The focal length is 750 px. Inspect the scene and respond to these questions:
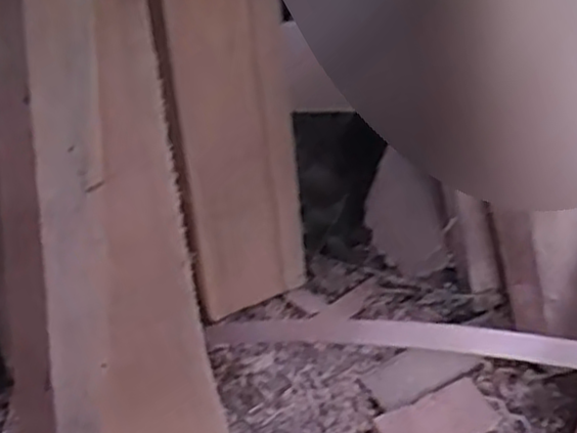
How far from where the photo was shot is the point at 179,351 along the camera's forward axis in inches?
22.02

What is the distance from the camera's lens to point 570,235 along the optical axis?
69.4 cm

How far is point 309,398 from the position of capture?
0.743m

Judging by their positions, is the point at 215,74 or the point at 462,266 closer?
the point at 215,74

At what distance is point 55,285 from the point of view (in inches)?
19.43

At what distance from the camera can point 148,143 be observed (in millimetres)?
501

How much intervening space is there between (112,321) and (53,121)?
0.142 meters

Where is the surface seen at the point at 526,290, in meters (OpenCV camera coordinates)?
(0.233, 0.072, 0.729)

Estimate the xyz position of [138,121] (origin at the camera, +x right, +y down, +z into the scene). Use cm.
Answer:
(-9.8, -6.2, 49.2)

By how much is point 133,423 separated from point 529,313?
39.8 centimetres

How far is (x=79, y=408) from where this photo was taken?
53.3 cm

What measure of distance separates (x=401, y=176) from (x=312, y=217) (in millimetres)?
116

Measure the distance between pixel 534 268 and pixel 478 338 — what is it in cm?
14.8

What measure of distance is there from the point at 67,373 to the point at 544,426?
0.455 meters

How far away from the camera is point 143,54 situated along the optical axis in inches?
19.06

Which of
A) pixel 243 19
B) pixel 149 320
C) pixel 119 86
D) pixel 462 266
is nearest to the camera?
pixel 119 86

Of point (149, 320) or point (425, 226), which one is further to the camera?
point (425, 226)

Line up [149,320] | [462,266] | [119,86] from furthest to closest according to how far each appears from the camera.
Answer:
[462,266], [149,320], [119,86]

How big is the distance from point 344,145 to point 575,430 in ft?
1.499

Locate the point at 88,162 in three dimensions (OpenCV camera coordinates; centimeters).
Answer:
(-12.9, -3.5, 48.6)

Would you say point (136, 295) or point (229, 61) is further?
point (229, 61)

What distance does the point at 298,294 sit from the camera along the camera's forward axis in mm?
824

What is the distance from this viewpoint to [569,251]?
0.698 metres
